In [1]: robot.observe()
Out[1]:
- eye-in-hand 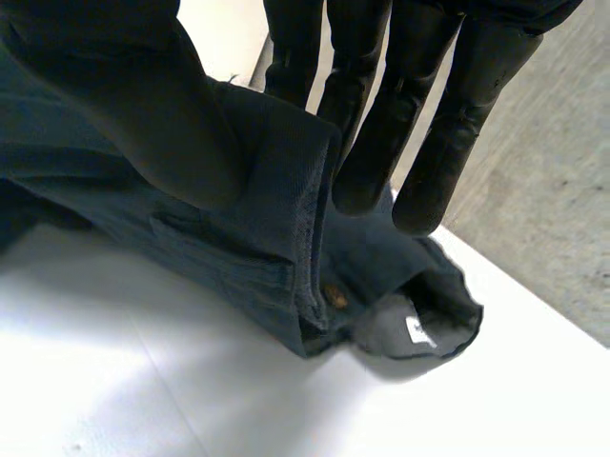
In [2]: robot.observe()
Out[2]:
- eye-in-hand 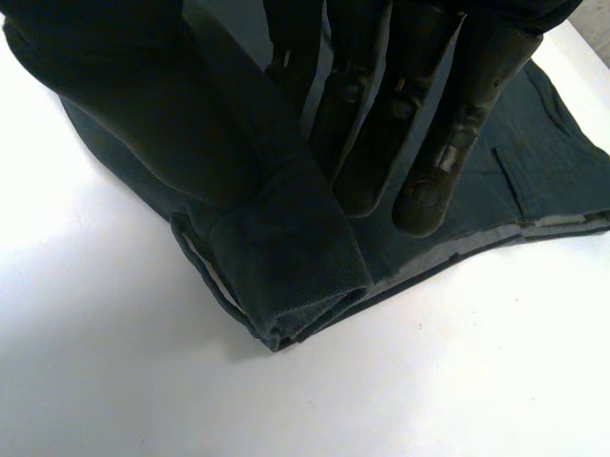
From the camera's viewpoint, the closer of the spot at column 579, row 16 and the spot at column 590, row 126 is the spot at column 590, row 126.
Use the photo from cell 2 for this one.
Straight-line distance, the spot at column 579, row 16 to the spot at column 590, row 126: 0.259m.
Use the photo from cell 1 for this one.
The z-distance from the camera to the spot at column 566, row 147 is 0.513m.
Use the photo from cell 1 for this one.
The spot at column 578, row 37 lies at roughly 0.495m from the camera.
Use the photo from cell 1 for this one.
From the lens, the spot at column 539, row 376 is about 0.397m away.
